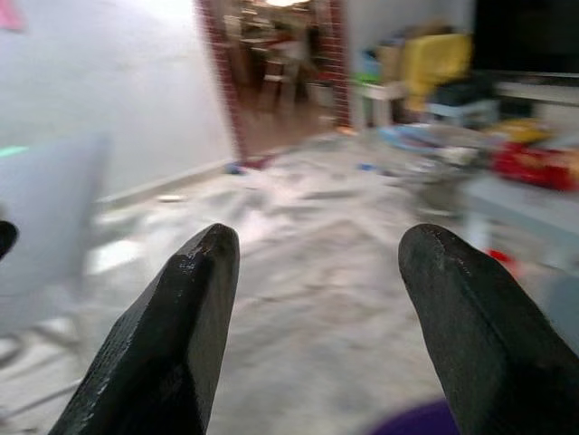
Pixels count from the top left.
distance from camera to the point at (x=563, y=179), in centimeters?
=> approx. 81.9 centimeters
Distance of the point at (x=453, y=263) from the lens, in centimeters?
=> approx. 7.5 centimeters
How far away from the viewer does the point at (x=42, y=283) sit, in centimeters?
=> approx. 39.9 centimeters
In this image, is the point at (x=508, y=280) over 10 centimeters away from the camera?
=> nope
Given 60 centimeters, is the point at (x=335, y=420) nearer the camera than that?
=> nope
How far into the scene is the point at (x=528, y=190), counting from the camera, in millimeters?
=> approx. 854 millimeters
